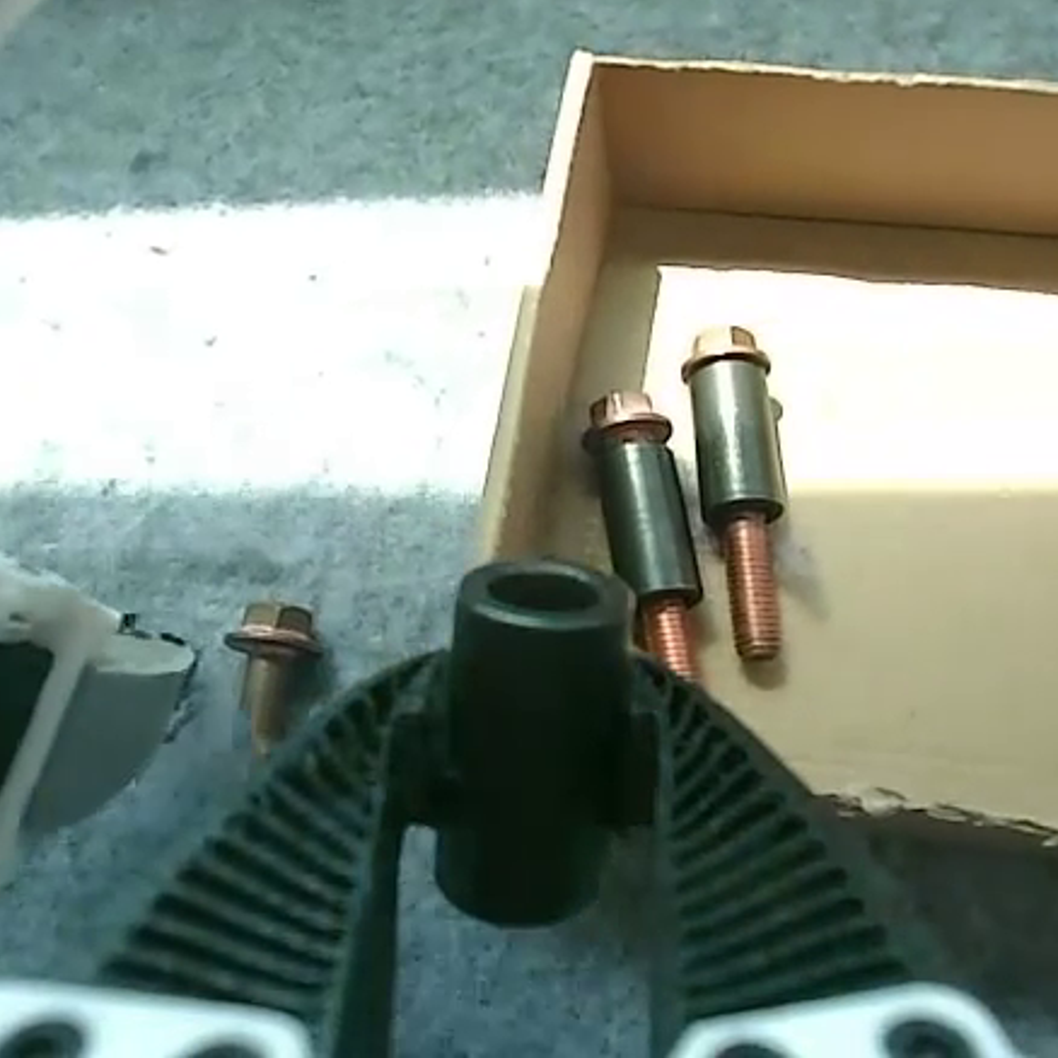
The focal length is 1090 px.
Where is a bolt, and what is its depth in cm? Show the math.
Position in the image: (740, 464)
Edge pixels: (720, 326), (767, 659)
Size in the image = √((767 − 720)² + (659 − 326)²) = 336 px
Physical size ≈ 7.5 cm
Distance from the camera = focal length × physical size ÷ size in the image = 1090 × 7.5 ÷ 336 = 24.3 cm
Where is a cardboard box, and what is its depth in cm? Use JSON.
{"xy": [1035, 310], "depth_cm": 26.4}
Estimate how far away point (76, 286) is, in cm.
28.3
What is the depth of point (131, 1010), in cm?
7.1
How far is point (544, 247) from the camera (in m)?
0.216
